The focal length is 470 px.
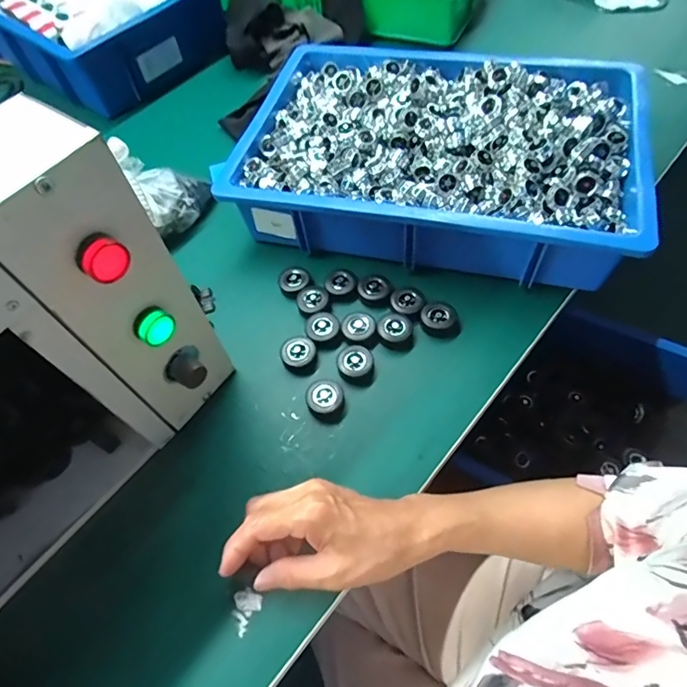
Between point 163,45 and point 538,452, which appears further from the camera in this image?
point 163,45

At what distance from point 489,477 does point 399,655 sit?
22.3 centimetres

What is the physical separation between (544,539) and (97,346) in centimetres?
38.5

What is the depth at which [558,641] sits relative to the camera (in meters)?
0.321

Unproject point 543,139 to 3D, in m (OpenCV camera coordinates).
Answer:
(0.201, -0.205, 0.471)

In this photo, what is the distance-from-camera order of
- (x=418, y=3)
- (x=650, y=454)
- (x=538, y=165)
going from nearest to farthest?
(x=538, y=165), (x=650, y=454), (x=418, y=3)

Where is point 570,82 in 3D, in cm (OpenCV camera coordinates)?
(27.2, -31.3, 56.2)

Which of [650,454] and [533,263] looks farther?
[650,454]

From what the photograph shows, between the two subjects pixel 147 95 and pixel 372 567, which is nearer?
pixel 372 567

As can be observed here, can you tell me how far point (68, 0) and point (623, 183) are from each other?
2.909 feet

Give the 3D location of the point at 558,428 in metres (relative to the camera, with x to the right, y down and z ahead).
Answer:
(0.310, 0.122, 0.674)

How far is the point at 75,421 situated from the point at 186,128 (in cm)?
61.2

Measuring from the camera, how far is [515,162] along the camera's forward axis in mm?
480

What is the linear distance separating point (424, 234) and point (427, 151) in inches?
4.61

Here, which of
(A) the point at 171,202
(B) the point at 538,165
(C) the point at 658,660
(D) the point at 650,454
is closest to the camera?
(C) the point at 658,660

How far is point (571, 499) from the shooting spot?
40.0 centimetres

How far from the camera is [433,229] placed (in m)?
0.465

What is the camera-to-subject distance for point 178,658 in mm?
401

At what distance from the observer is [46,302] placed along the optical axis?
0.938ft

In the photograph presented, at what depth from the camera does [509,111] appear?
508mm

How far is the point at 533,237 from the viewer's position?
43.9 cm

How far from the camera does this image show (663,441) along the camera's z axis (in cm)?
64.4

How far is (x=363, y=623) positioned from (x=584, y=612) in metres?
0.276
